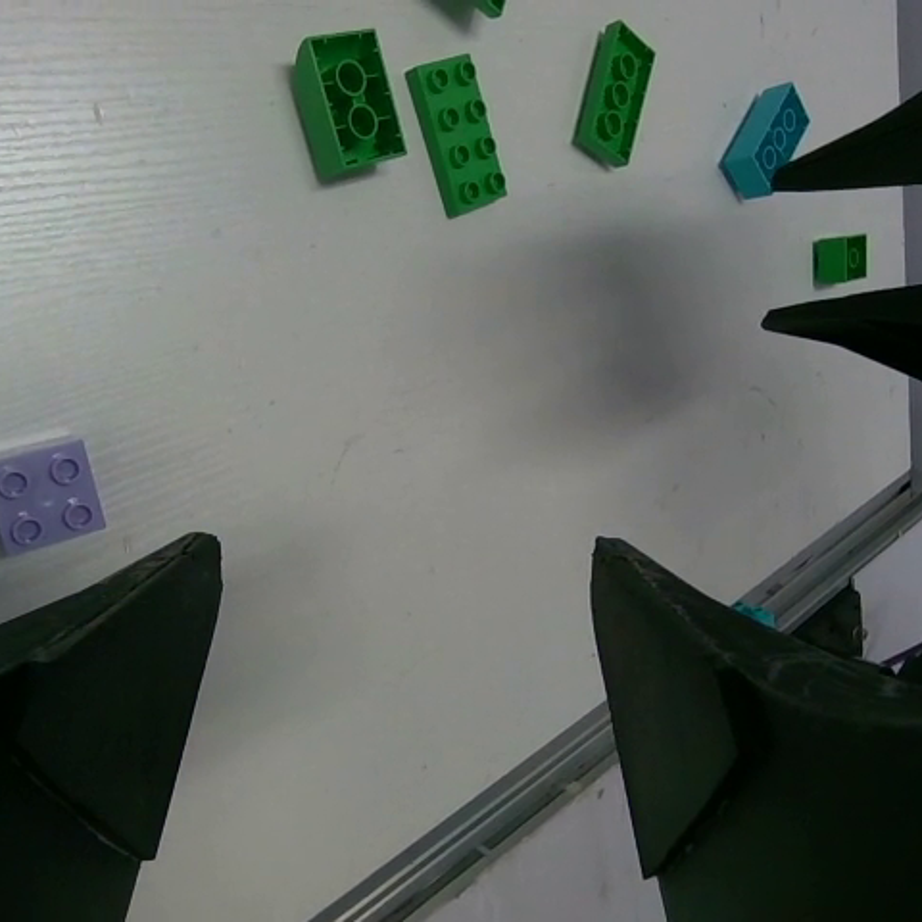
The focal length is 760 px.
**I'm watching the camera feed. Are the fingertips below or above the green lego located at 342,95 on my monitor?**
In the frame, the fingertips are below the green lego located at 342,95.

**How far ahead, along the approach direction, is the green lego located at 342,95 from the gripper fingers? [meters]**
The green lego located at 342,95 is 0.212m ahead.

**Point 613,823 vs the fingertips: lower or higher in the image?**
In the image, point 613,823 appears lower than the fingertips.

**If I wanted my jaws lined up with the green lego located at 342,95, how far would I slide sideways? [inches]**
Estimate: 1.2in left.

